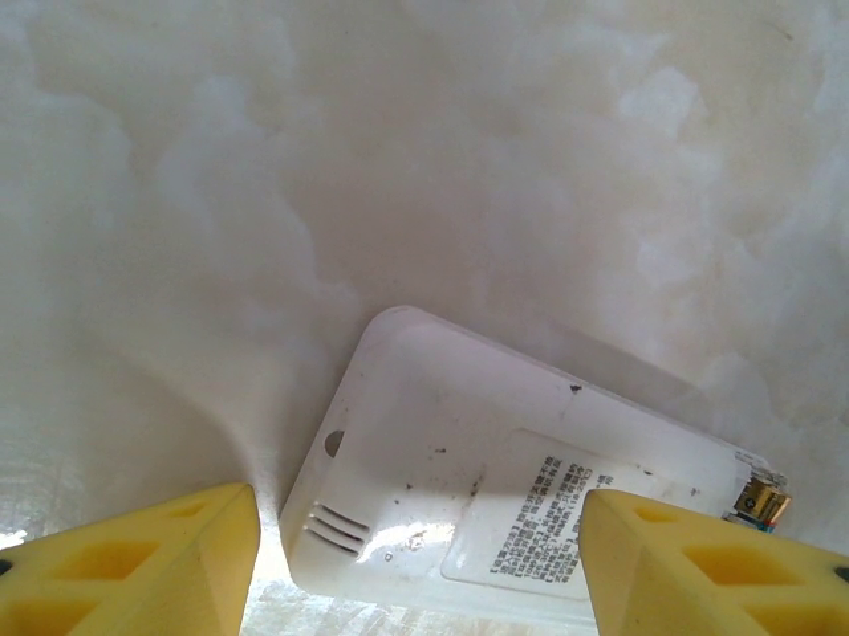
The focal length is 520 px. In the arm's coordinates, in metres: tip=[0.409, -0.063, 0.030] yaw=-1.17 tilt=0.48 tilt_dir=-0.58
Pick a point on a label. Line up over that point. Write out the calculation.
Label: pixel (531, 524)
Spot straight below the gripper: (420, 512)
Error right in the image ≈ 0.022 m
Error up in the image ≈ -0.005 m
Image right, in the arm's axes = (cos(yaw), sin(yaw)) = (cos(-1.17), sin(-1.17)) = (0.390, -0.921)
Image up, in the arm's axes = (-sin(yaw), cos(yaw)) = (0.921, 0.390)
Move = error right * image right + error up * image up = 0.022 * (0.390, -0.921) + (-0.005) * (0.921, 0.390) = (0.004, -0.022) m
New position = tip + move = (0.409, -0.063) + (0.004, -0.022) = (0.413, -0.085) m
Length of the move = sqrt(0.004^2 + (-0.022)^2) = 0.022 m
Lined up already (within 0.02 m)? 0.022 >= 0.02, so no
